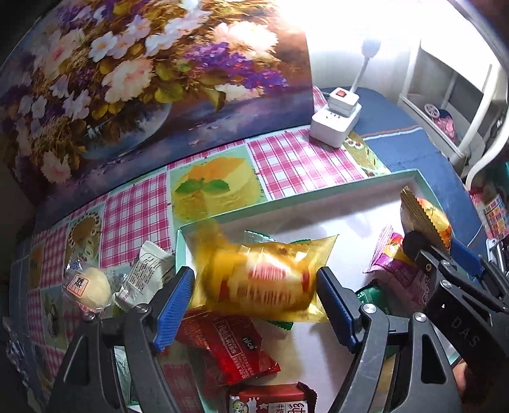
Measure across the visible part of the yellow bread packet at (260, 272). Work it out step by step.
True size ≈ 7.2 cm
Endpoints: (194, 264), (316, 279)
Size in the image = √((316 - 194)² + (279 - 264)²) = 123 px
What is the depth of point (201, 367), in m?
0.144
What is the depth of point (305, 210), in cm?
19.5
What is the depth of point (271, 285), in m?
0.100
